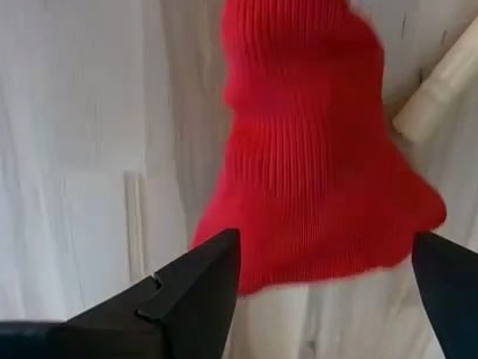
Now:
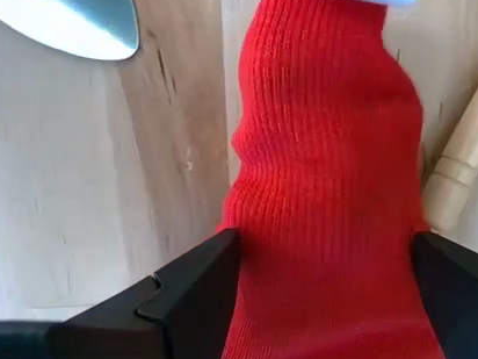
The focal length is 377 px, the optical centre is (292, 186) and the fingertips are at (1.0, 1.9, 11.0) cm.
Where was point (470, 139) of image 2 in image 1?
[456, 65]
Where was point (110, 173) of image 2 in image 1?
[139, 59]
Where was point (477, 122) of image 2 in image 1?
[467, 49]
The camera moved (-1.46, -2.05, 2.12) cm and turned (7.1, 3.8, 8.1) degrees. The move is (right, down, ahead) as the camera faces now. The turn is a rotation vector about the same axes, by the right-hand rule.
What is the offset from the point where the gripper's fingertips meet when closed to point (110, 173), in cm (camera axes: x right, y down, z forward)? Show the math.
In image 1: (139, 59)
Lens distortion: small
With the camera's turn undone = (139, 59) rotated by (-7.1, -3.8, -8.1) degrees = (101, 130)
Disparity in y = 130 - 173 = -43 px
Pixels from centre = 130 - 186 = -56 px
Depth = (focal length * move down - pixels from centre * move ahead) / disparity = (377 * (-2.05) - (-56) * 2.12) / (-43) = (-772.85 - (-118.72)) / (-43) = -654.13 / (-43) = 15.2 cm
Right of the camera = (x - centre x) * depth / focal length = (110 - 292) * 15.2 / 377 = -7.3 cm
Down from the camera = (y - centre y) * depth / focal length = (173 - 186) * 15.2 / 377 = -0.5 cm
Offset = (right, down, depth) - fingertips = (-7.3, -0.5, 15.2) - (1.0, 1.9, 11.0) = (-8.3, -2.4, 4.2) cm
Would the fingertips close on that exact spot? no
